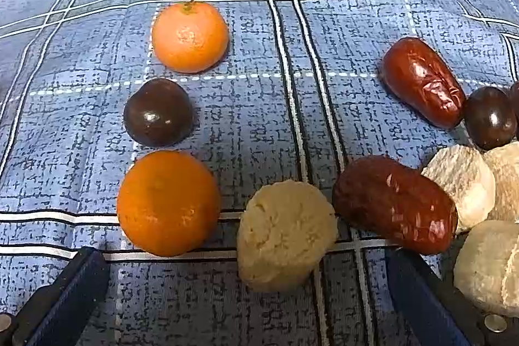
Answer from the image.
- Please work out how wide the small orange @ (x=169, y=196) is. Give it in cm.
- The small orange @ (x=169, y=196): about 3.2 cm.
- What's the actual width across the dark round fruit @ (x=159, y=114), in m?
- The dark round fruit @ (x=159, y=114): about 0.028 m.
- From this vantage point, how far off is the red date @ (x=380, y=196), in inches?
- Estimated at 4.0 in.
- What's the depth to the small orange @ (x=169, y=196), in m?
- Roughly 0.097 m.
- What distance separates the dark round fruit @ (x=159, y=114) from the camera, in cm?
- 12.5 cm or so.
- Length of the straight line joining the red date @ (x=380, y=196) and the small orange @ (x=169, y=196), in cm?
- It's about 6.5 cm.
